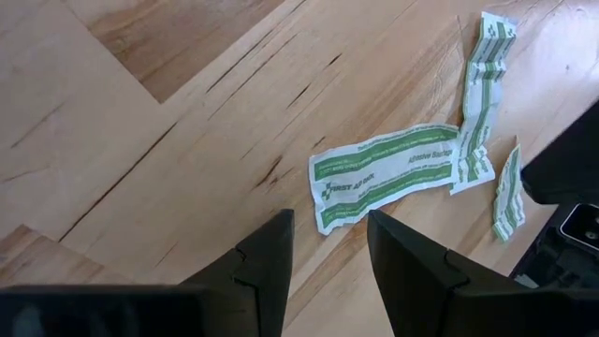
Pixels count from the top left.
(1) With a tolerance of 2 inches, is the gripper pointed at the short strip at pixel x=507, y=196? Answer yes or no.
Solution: no
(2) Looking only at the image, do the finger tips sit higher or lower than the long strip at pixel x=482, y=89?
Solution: lower
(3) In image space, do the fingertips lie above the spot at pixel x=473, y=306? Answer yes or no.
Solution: yes
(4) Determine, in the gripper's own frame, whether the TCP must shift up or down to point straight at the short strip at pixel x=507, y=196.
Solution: down
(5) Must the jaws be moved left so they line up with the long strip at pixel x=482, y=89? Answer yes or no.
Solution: no
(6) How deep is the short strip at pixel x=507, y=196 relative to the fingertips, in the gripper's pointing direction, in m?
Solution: 0.081 metres
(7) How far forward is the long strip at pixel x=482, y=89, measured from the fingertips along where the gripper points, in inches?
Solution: 1.8 inches
